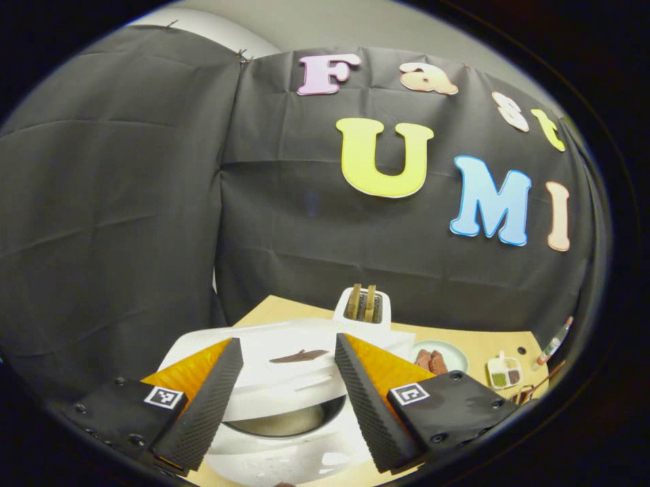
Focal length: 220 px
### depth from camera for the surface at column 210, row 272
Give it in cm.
94.2 centimetres from the camera.

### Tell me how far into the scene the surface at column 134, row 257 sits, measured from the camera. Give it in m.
It's roughly 0.549 metres from the lens.

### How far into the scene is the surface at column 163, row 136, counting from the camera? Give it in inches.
21.6 inches.

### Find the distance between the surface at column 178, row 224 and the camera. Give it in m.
Approximately 0.725 metres.

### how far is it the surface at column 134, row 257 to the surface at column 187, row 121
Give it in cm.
Just about 66.7 centimetres.

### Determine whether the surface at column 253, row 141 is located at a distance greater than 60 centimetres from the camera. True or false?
true

